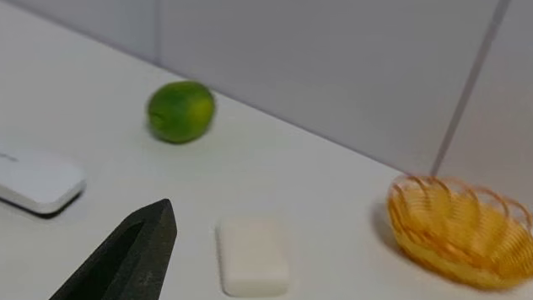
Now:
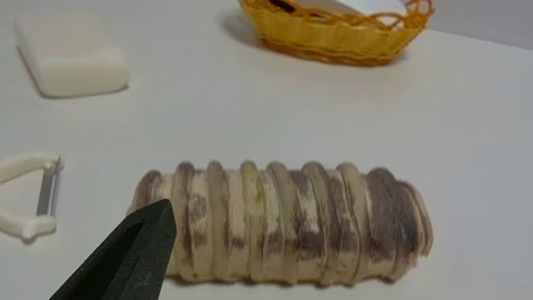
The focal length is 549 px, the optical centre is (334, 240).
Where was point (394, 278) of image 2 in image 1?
out of view
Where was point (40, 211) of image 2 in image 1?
out of view
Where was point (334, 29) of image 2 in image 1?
[465, 265]
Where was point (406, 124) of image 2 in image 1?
out of view
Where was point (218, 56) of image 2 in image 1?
[364, 261]
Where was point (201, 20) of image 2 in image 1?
[360, 211]
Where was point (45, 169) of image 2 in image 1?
out of view
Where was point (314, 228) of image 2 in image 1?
out of view
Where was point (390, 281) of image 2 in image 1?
out of view
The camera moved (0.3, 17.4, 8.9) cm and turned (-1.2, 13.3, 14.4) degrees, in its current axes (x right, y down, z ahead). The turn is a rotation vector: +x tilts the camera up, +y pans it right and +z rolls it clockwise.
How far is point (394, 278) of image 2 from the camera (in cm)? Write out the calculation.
Same point in image 1: out of view, so can't triangulate
Depth ≈ 28.8 cm
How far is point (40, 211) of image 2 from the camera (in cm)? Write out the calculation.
Same point in image 1: out of view, so can't triangulate
Depth ≈ 28.8 cm
